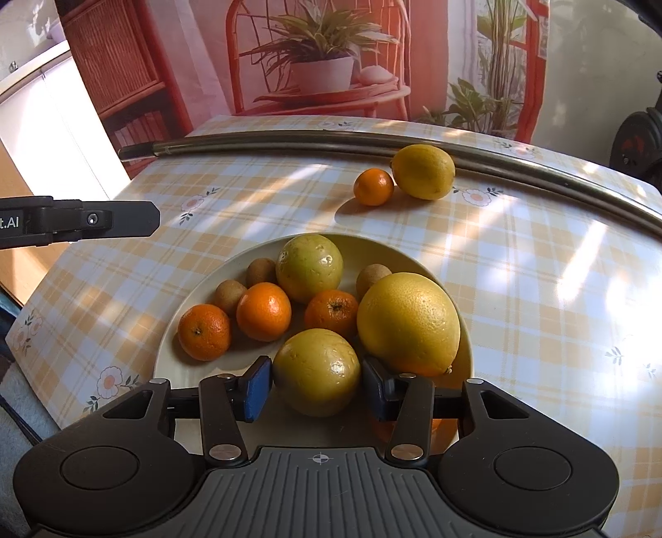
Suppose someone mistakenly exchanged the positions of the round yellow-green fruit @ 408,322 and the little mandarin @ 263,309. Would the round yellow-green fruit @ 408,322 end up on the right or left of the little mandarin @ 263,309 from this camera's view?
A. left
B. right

A. left

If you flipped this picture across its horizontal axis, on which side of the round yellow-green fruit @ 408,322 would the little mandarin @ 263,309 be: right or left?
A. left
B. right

A. left

